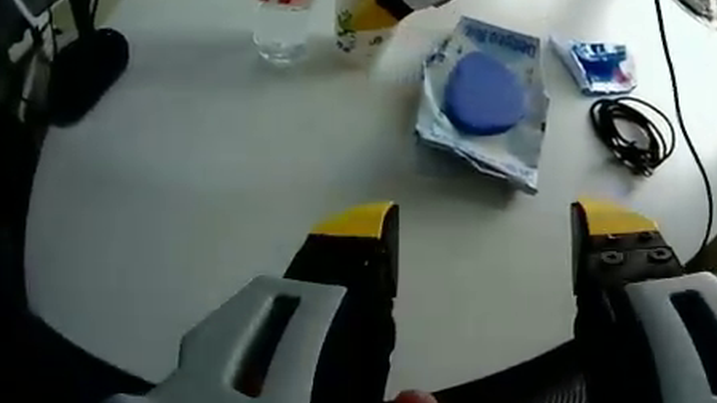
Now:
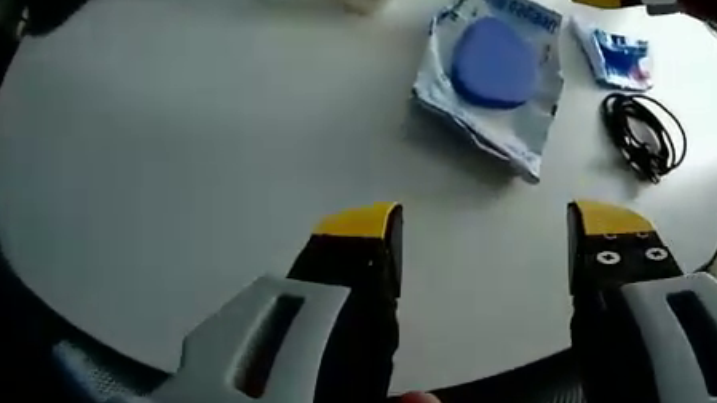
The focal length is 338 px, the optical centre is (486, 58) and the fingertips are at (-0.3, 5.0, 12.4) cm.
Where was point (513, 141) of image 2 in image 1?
[509, 160]
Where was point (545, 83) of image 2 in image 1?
[532, 103]
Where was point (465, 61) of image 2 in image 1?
[457, 96]
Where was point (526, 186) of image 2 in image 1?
[525, 198]
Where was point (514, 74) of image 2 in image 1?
[503, 99]
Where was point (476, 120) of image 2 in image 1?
[475, 148]
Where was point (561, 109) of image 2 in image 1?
[550, 124]
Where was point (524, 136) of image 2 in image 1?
[519, 154]
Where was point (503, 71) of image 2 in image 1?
[493, 98]
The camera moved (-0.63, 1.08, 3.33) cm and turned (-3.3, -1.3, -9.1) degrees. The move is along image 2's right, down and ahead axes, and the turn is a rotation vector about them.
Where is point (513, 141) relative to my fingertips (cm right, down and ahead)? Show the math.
In image 1: (509, 160)
Lens distortion: small
Without the rotation = (509, 160) rotated by (3.3, 1.3, 9.1) degrees = (502, 142)
Shift in x = 502 - 513 = -11 px
Pixels from centre = 502 - 486 = 16 px
Depth = (focal length × move right - pixels from centre × move ahead) / shift = (338 × (-0.63) - 16 × 3.33) / (-11) = (-212.94 - 53.28) / (-11) = -266.22 / (-11) = 24.2 cm
Right of the camera ≈ 2.0 cm
Down from the camera ≈ 6.1 cm
From the fingertips = (right, down, depth) - fingertips = (2.0, 6.1, 24.2) - (-0.3, 5.0, 12.4) = (2.3, 1.1, 11.8) cm
Between the fingers? no
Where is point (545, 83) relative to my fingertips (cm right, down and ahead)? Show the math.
In image 1: (532, 103)
Lens distortion: small
Without the rotation = (532, 103) rotated by (3.3, 1.3, 9.1) degrees = (533, 91)
Shift in x = 533 - 545 = -12 px
Pixels from centre = 533 - 486 = 47 px
Depth = (focal length × move right - pixels from centre × move ahead) / shift = (338 × (-0.63) - 47 × 3.33) / (-12) = (-212.94 - 156.51) / (-12) = -369.45 / (-12) = 30.8 cm
Right of the camera ≈ 5.5 cm
Down from the camera ≈ 2.4 cm
From the fingertips = (right, down, depth) - fingertips = (5.5, 2.4, 30.8) - (-0.3, 5.0, 12.4) = (5.8, -2.6, 18.4) cm
Between the fingers? no
